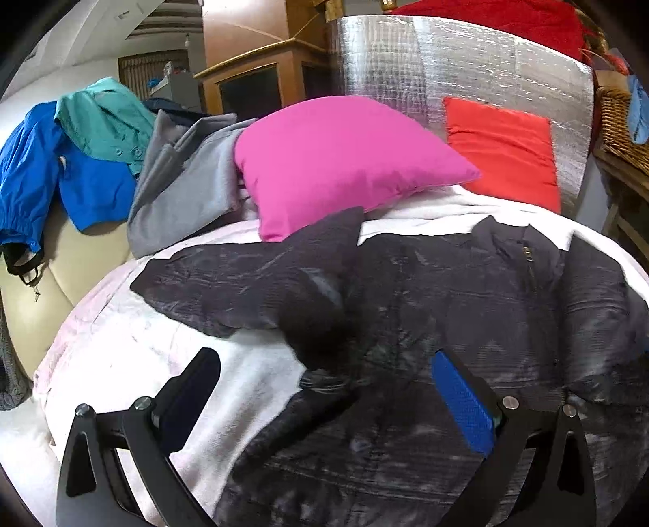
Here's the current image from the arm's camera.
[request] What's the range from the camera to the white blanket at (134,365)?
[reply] 217 mm
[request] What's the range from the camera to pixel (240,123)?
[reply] 512 mm
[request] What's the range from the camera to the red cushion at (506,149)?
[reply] 512 mm
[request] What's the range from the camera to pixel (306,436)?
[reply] 141 mm
